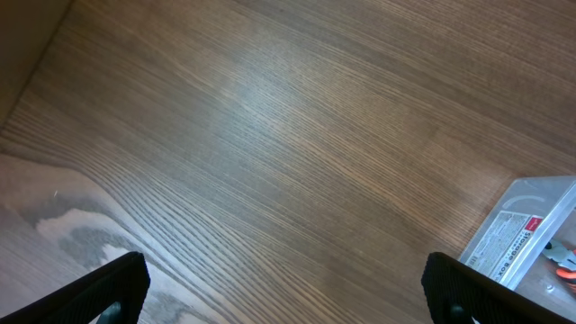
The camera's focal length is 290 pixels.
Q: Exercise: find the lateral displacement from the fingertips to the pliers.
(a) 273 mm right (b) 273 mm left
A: a
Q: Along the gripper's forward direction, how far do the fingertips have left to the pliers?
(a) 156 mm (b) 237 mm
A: a
